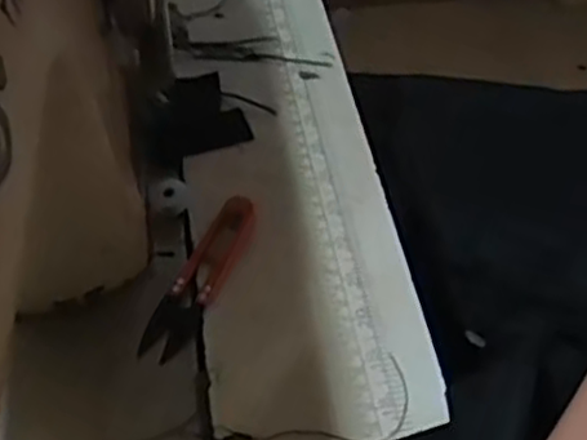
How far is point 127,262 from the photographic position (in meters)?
0.430

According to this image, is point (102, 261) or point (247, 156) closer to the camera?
point (102, 261)

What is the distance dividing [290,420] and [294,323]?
0.054 meters

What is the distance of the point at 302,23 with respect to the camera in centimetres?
57.6

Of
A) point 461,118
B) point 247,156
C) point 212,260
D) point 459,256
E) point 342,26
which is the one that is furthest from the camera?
point 342,26

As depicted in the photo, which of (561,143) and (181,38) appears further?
(561,143)

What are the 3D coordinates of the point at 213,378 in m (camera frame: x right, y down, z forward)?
(-0.037, 0.074, 0.399)

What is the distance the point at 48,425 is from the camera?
38.3 centimetres

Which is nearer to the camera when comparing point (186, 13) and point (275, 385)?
point (275, 385)

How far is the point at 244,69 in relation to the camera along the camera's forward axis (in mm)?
545

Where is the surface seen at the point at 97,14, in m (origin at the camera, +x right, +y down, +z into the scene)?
(-0.092, -0.097, 0.404)

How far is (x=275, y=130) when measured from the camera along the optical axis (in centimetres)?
51.7

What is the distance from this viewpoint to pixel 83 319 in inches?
16.96

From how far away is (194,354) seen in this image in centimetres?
40.9

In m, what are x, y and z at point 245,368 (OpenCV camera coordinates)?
(-0.022, 0.070, 0.400)

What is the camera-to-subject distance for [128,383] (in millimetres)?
404

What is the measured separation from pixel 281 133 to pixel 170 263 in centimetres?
11.4

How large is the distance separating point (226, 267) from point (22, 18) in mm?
200

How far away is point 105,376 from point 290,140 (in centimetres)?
18.3

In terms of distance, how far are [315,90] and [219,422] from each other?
23.5cm

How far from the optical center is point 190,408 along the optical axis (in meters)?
0.391

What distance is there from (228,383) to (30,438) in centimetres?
9.0

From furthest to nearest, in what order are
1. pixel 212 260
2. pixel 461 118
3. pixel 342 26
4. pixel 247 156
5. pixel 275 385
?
pixel 342 26 > pixel 461 118 > pixel 247 156 > pixel 212 260 > pixel 275 385
